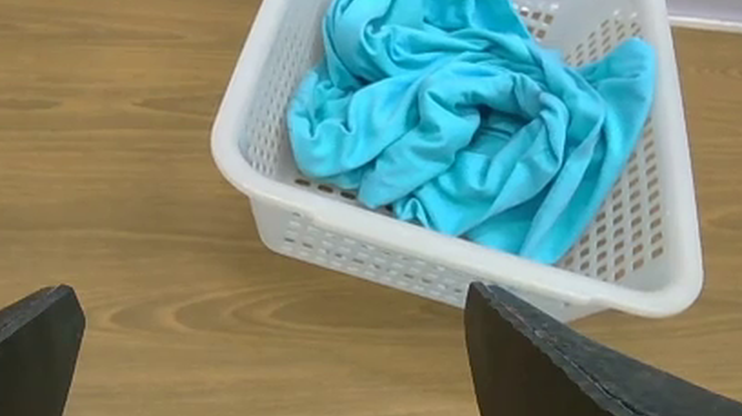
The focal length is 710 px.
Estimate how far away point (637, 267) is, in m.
0.40
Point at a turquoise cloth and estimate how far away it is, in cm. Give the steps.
Location: (433, 108)
Edges: (326, 19), (622, 167)
Apparent size = √((622 − 326)² + (167 − 19)²) = 331 px
True size ≈ 22.6 cm
Distance = focal length × true size / apparent size = 710 × 22.6 / 331 = 48.5 cm
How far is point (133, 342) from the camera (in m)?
0.40
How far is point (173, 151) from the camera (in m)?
0.48
